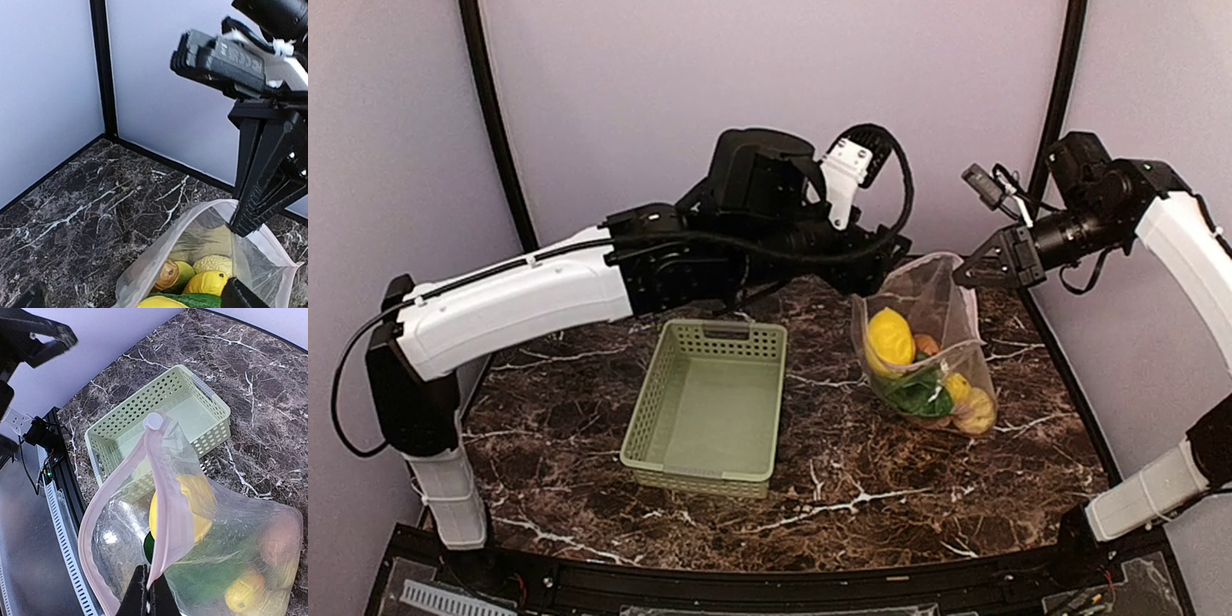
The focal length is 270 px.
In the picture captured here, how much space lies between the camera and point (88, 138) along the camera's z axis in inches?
31.26

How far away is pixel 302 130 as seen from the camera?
155 millimetres

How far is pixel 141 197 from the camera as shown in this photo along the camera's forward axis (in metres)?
0.618

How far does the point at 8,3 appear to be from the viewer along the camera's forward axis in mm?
432

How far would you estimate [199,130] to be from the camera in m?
0.681

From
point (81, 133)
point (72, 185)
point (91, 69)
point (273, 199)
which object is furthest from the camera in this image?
point (81, 133)

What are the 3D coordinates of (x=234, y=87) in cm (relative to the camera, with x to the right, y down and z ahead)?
(4.6, -3.7, 14.4)

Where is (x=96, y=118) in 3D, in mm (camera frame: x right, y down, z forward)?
(-173, -110, 795)

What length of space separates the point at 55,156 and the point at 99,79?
0.253m

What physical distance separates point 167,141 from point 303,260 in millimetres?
478

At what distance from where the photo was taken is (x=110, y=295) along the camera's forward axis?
0.430 m

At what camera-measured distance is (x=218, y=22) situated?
50.4 cm

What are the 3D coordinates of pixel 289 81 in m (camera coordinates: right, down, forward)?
(0.090, -0.047, 0.156)

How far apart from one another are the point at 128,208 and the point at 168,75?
13.17 inches

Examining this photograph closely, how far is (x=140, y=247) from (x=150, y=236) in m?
0.033

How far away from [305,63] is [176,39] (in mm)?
451

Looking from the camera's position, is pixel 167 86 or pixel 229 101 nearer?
pixel 229 101

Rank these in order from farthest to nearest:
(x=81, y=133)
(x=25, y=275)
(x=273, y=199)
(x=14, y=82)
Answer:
1. (x=81, y=133)
2. (x=14, y=82)
3. (x=25, y=275)
4. (x=273, y=199)

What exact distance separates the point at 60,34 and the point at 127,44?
0.578 ft

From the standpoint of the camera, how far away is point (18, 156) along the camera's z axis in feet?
1.952

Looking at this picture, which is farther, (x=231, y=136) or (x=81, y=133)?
(x=81, y=133)

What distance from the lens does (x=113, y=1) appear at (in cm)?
60.4

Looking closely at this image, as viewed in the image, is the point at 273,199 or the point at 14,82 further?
the point at 14,82
